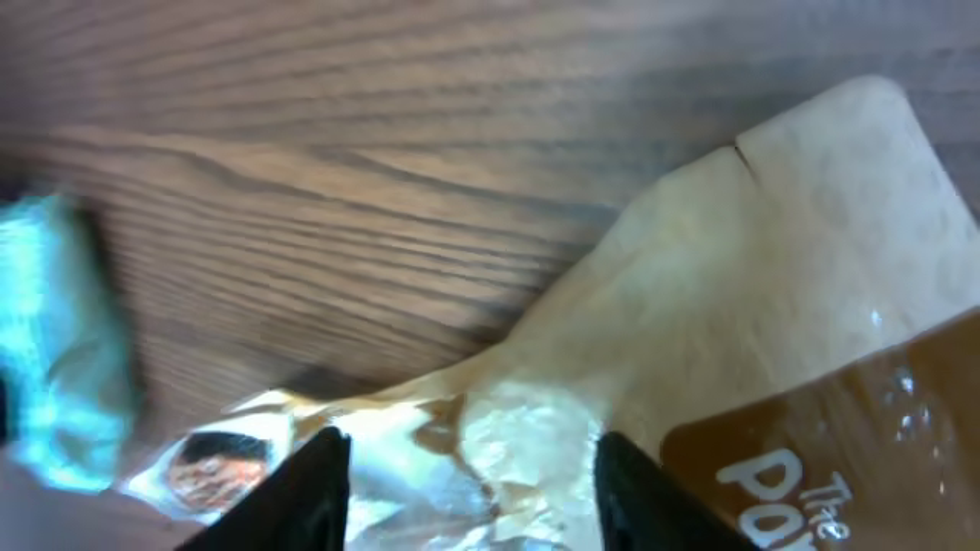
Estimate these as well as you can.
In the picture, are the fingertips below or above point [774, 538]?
above

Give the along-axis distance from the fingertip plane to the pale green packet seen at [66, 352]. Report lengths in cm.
9.0

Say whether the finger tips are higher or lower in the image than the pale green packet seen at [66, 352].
lower

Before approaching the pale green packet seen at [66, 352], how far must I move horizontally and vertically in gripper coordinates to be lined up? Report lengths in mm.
left 166, down 38

